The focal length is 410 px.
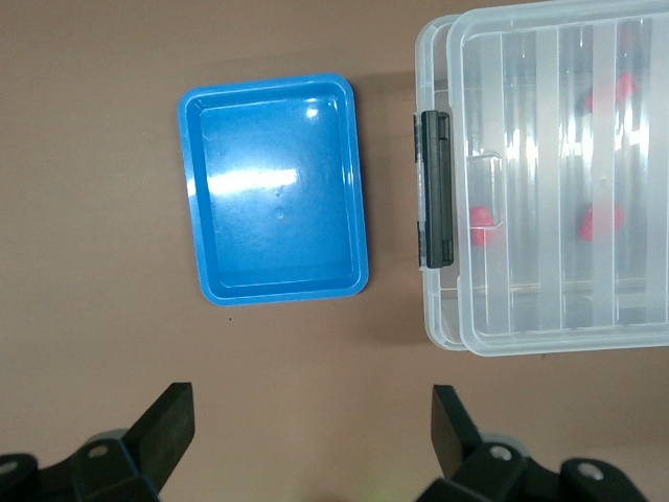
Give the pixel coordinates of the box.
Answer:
(544, 314)

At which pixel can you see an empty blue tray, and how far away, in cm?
(278, 188), 63.6 cm

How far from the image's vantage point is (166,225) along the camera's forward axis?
650 millimetres

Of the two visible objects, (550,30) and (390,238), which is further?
(390,238)

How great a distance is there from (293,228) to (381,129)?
0.205 m

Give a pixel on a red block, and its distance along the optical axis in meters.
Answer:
(481, 223), 0.486 meters

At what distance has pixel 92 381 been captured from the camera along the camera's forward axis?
27.11 inches

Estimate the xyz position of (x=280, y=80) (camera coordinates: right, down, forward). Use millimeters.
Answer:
(-83, -256, 588)

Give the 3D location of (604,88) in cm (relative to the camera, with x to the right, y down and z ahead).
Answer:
(30.7, -19.2, 46.2)

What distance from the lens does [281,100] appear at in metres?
0.617

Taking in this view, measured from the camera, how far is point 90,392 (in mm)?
691

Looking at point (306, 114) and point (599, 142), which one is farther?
point (306, 114)

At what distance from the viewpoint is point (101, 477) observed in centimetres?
9.6

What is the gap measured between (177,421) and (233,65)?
60.0cm

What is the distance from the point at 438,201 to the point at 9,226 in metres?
0.680

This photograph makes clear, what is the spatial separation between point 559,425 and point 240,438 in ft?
1.777

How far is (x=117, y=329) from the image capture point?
0.675 meters

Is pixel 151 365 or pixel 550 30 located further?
pixel 151 365

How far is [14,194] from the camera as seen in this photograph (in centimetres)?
64.9

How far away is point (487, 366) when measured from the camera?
66.6 cm
